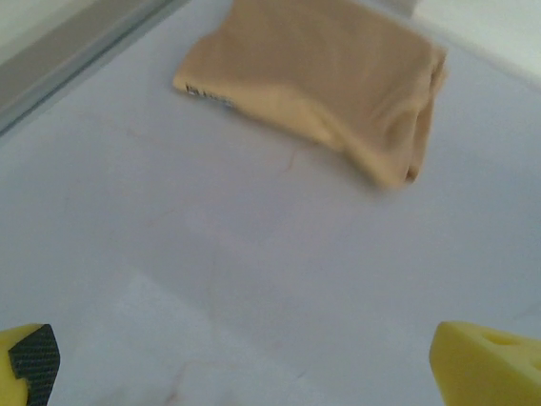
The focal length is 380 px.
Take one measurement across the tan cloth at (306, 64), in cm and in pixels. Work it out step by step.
Real span ≈ 21.4 cm
Edge pixels: (222, 24), (430, 123)
Apparent span = √((430 − 222)² + (123 − 24)²) = 230 px
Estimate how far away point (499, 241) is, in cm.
31.3
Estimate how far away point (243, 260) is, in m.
0.260
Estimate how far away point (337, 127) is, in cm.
29.4
